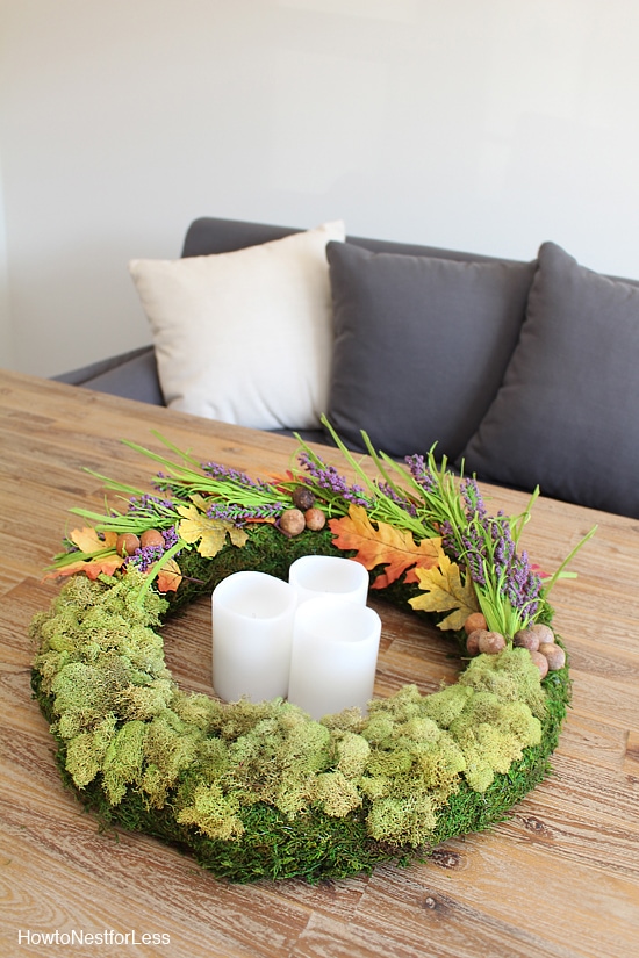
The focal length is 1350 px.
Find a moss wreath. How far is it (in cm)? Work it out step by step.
Pixel: (273, 744)
Endpoints: (36, 665), (566, 675)
Span in the image = √((566 - 36)² + (675 - 665)²) = 530 px
Real span ≈ 50.0 cm
Depth = focal length · real span / span in the image = 1350 · 50.0 / 530 = 127.4 cm
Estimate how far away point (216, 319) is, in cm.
263.0
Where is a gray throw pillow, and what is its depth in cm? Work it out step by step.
Pixel: (419, 345)
Endpoints: (361, 447), (471, 261)
Span in the image = √((471 - 361)² + (447 - 261)²) = 216 px
Real span ≈ 41.5 cm
Depth = focal length · real span / span in the image = 1350 · 41.5 / 216 = 259.4 cm
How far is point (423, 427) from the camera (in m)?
2.637
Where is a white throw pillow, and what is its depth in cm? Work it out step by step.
Pixel: (245, 330)
Endpoints: (148, 316), (331, 339)
Span in the image = √((331 - 148)² + (339 - 316)²) = 184 px
Real span ≈ 36.5 cm
Depth = focal length · real span / span in the image = 1350 · 36.5 / 184 = 267.8 cm
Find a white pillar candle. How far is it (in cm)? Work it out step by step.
Pixel: (252, 636)
Endpoints: (250, 699), (255, 571)
Span in the image = √((255 - 250)² + (699 - 571)²) = 128 px
Real span ≈ 12.9 cm
Depth = focal length · real span / span in the image = 1350 · 12.9 / 128 = 136.1 cm
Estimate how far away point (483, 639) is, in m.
1.382
